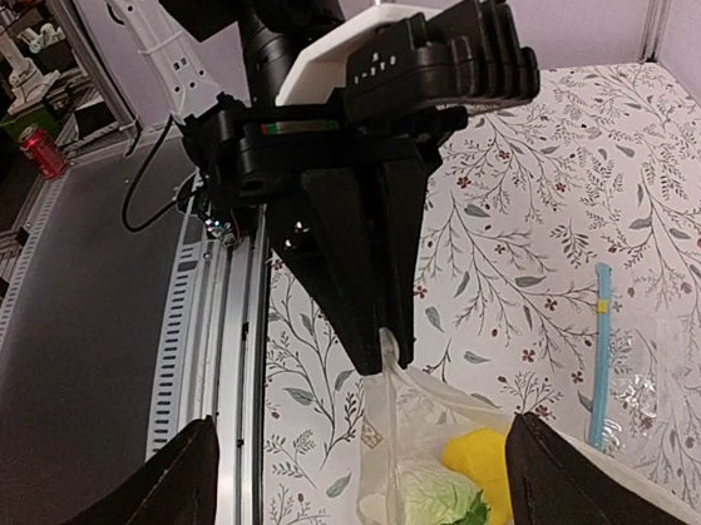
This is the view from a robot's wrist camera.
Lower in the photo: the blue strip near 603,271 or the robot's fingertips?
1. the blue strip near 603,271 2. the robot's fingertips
2
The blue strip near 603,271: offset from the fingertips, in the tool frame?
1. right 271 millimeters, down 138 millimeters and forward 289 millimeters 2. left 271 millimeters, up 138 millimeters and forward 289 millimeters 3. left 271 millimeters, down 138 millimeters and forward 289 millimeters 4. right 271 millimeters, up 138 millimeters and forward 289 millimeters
1
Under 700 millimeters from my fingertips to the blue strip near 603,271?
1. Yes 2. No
1
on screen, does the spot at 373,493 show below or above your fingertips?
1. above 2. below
2
